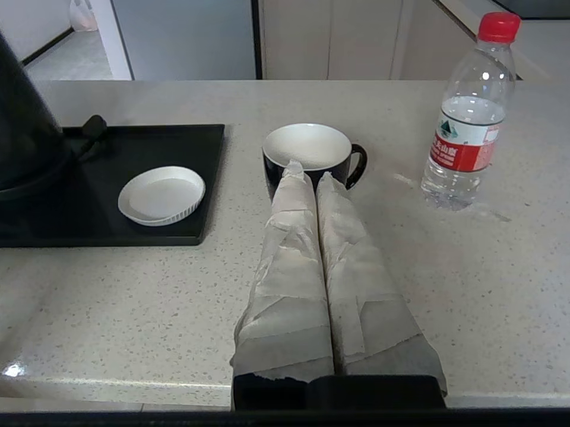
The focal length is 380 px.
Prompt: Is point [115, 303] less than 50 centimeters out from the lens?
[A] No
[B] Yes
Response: B

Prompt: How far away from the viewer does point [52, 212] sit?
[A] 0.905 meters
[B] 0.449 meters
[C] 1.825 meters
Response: B

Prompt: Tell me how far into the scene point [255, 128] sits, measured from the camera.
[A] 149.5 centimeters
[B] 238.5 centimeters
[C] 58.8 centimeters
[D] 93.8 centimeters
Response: C

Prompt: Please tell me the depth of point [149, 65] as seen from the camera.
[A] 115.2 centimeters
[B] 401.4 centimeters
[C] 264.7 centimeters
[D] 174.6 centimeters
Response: D

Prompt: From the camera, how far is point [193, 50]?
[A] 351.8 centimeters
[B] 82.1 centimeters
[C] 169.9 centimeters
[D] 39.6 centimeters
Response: C

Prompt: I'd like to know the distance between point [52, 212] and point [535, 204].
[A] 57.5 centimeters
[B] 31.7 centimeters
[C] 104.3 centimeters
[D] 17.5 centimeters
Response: A

